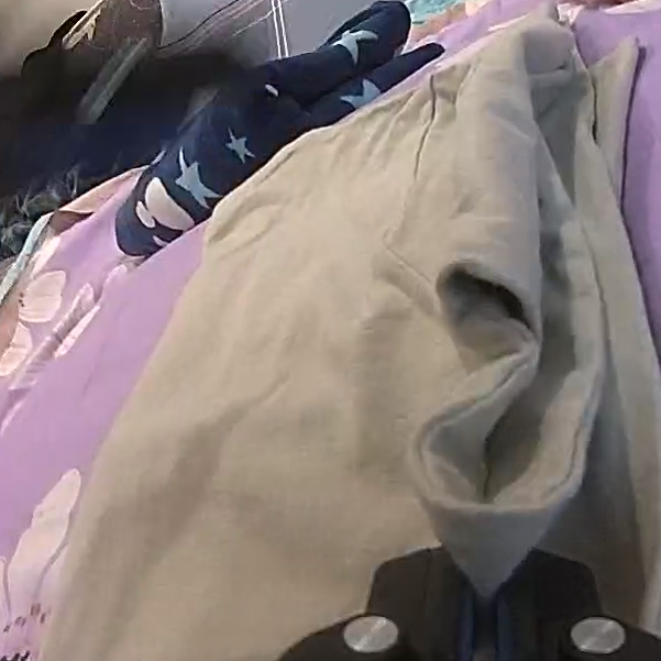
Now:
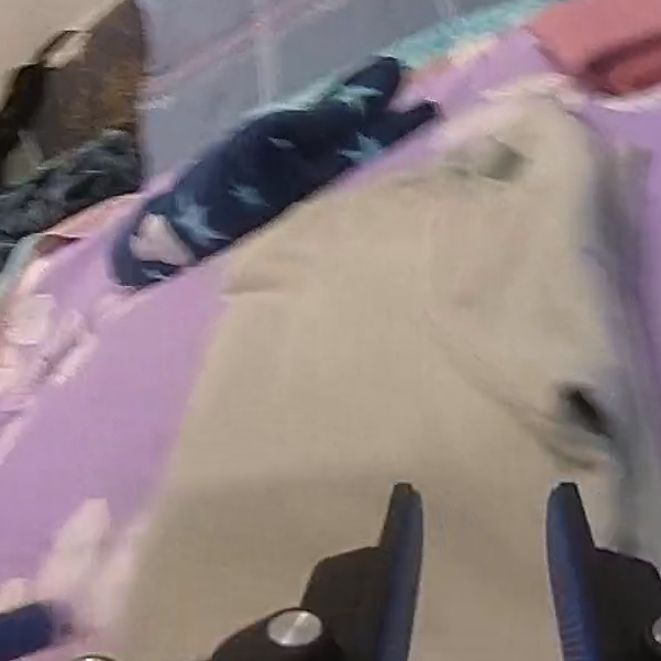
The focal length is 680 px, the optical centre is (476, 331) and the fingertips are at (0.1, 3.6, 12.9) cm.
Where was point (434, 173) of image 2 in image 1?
[414, 97]
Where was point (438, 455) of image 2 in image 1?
[378, 391]
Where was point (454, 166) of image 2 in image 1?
[435, 88]
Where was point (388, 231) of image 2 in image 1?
[355, 159]
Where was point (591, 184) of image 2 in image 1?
[571, 82]
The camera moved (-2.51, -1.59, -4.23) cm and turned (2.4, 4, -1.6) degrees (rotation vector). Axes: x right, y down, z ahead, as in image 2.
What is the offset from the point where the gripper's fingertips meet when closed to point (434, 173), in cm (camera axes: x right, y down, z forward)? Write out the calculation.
In image 1: (414, 97)
Lens distortion: small
With the camera's turn undone = (414, 97) rotated by (-2.4, -4, 1.6) degrees = (373, 124)
Parallax in x = 373 - 434 = -61 px
Pixels from centre = 373 - 476 = -103 px
Depth = (focal length * move right - pixels from centre * move ahead) / parallax = (680 * (-2.51) - (-103) * (-4.23)) / (-61) = (-1706.8 - 435.69) / (-61) = -2142.49 / (-61) = 35.1 cm
Right of the camera ≈ -2.2 cm
Down from the camera ≈ -8.4 cm
From the fingertips = (right, down, depth) - fingertips = (-2.2, -8.4, 35.1) - (0.1, 3.6, 12.9) = (-2.3, -12.0, 22.2) cm
Would closing now pinch that exact spot? no
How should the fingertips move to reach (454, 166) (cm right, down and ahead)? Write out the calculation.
In image 1: (435, 88)
Lens distortion: small
With the camera's turn undone = (435, 88) rotated by (-2.4, -4, 1.6) degrees = (394, 117)
Parallax in x = 394 - 454 = -60 px
Pixels from centre = 394 - 476 = -82 px
Depth = (focal length * move right - pixels from centre * move ahead) / parallax = (680 * (-2.51) - (-82) * (-4.23)) / (-60) = (-1706.8 - 346.86) / (-60) = -2053.66 / (-60) = 34.2 cm
Right of the camera ≈ -1.1 cm
Down from the camera ≈ -8.5 cm
From the fingertips = (right, down, depth) - fingertips = (-1.1, -8.5, 34.2) - (0.1, 3.6, 12.9) = (-1.2, -12.1, 21.3) cm
Would closing now pinch that exact spot? no
